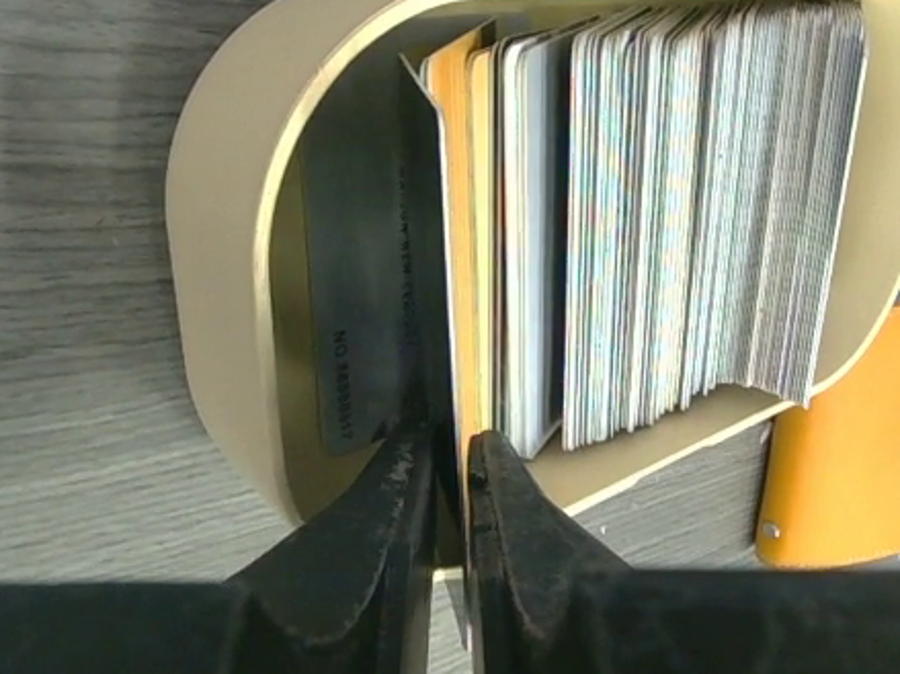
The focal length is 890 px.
If the camera pans right, does the oval tan tray at (234, 222) leave the frame earlier or later than whatever is at the centre right now? earlier
Which way should the oval tan tray at (234, 222) slide to reach the farther side edge of the photo, right or left? right
